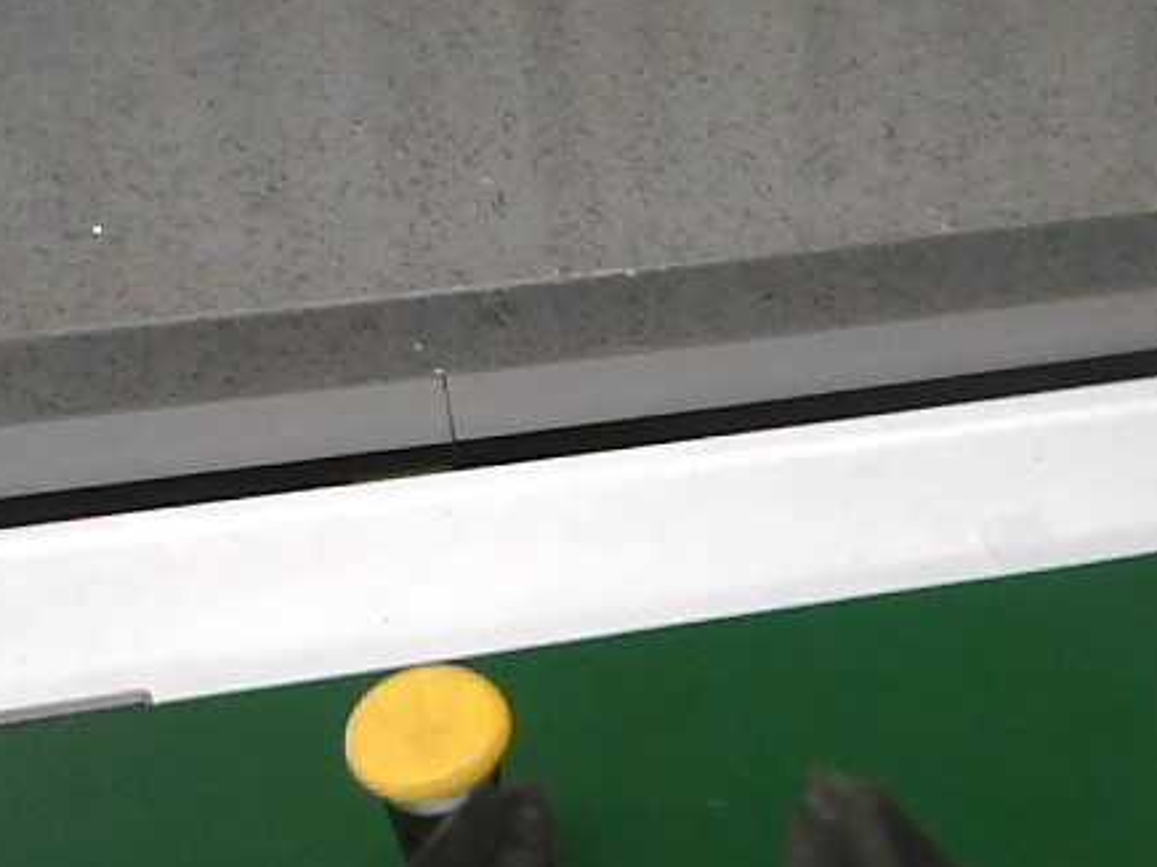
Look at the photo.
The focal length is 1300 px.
lens-to-yellow button near [432, 732] distance - 29.9 centimetres.
breadth of the yellow button near [432, 732] - 3.8 centimetres.
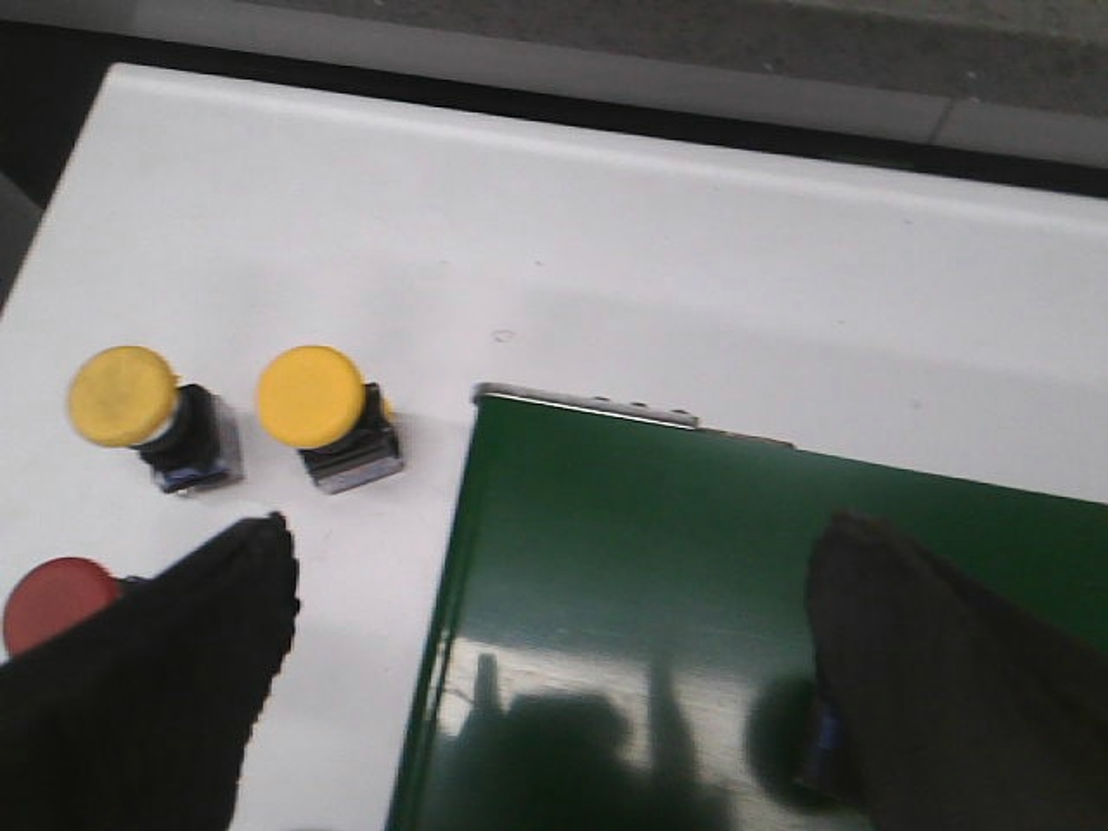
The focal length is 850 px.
lens-to-domed yellow-orange button near [125, 390] distance - 29.8 centimetres.
breadth of the domed yellow-orange button near [125, 390] - 3.7 centimetres.
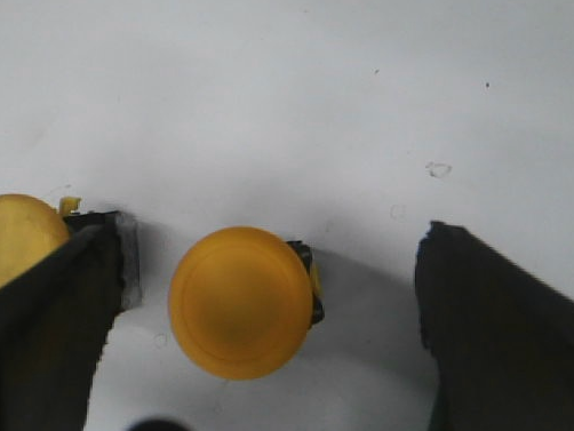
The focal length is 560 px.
lens-to-domed yellow-orange button near [240, 301] distance - 14.6 centimetres.
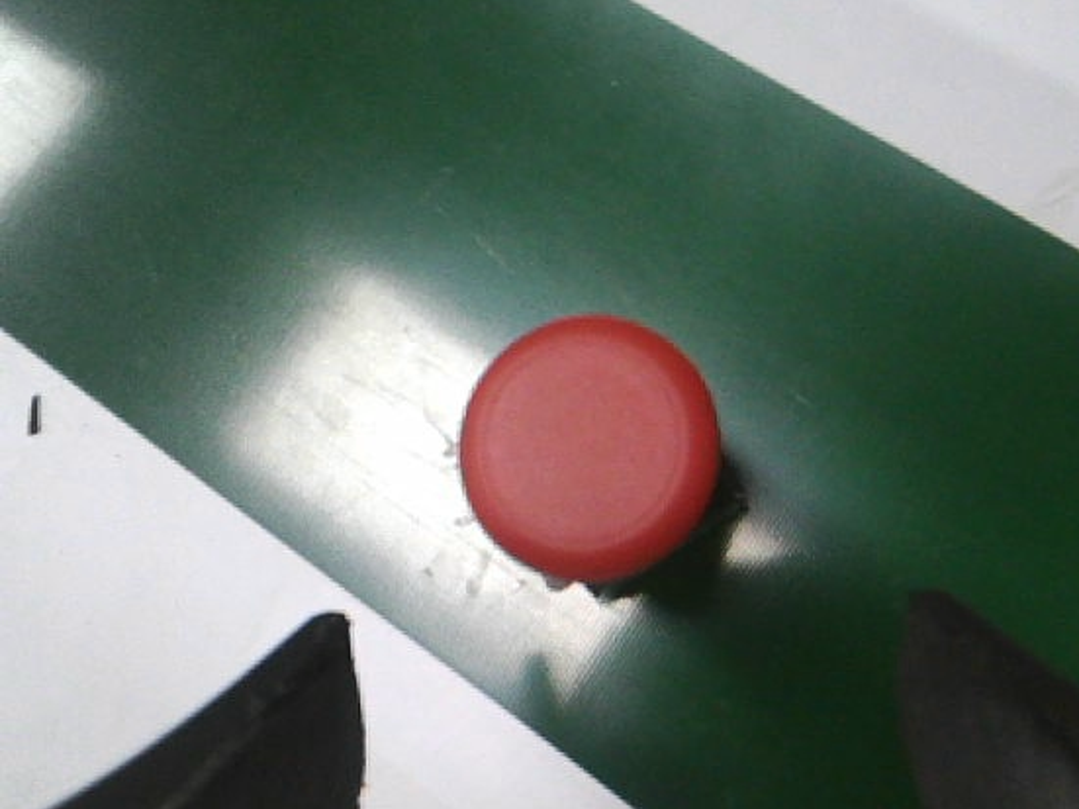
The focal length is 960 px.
lens-to-red dome-capped push button near [590, 428] distance - 12.8 centimetres.
